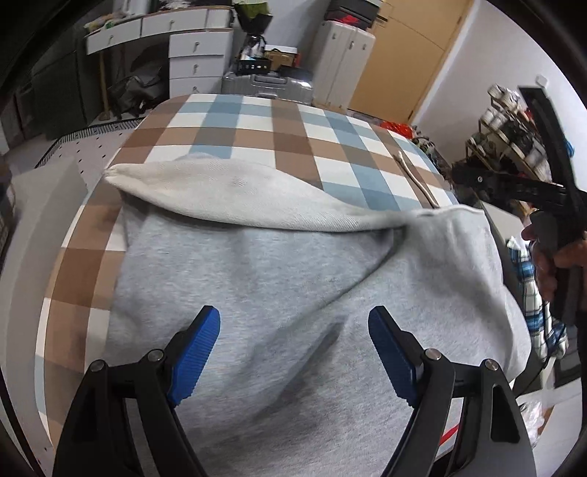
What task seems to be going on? A piece of grey clothing seems to be getting spread out or folded on a table with grippers.
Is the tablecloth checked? Yes, it has a checked pattern.
Tell me the distance from the camera to pixel column 336, row 335. Answer in centimetres. Return JSON. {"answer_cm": 14.8}
How far from the camera would you say the grey sweatshirt @ column 294, row 279 is? Answer in centimetres. Return JSON. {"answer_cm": 17.9}
Give me the range from the camera to pixel column 160, row 288. Answer in centimetres. Return JSON. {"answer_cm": 14.9}
Which is closer: the spot @ column 268, row 83, pixel column 142, row 216? Return JSON. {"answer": "pixel column 142, row 216"}
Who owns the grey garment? I can't tell who owns it from the photo.
